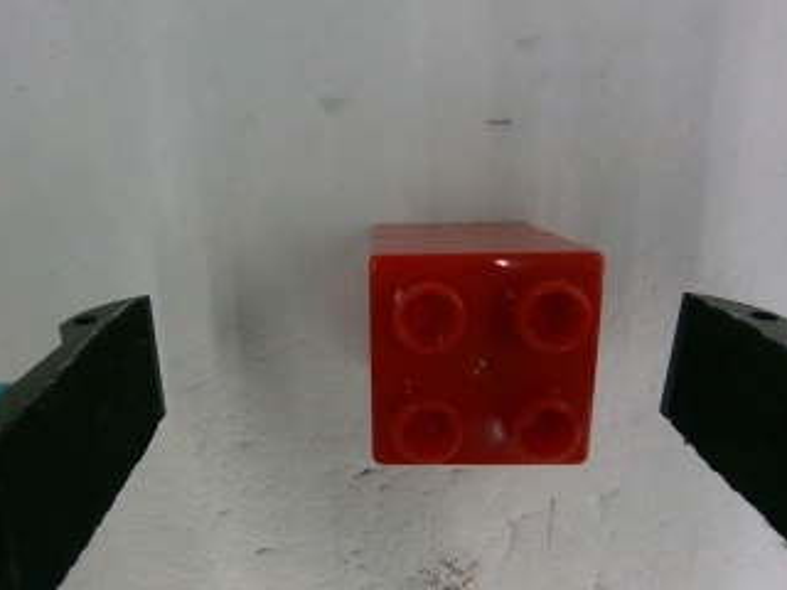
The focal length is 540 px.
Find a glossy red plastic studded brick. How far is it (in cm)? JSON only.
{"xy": [485, 288], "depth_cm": 7.0}
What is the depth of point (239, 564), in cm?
13.0
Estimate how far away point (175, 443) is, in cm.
12.4
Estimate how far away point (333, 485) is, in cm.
12.4
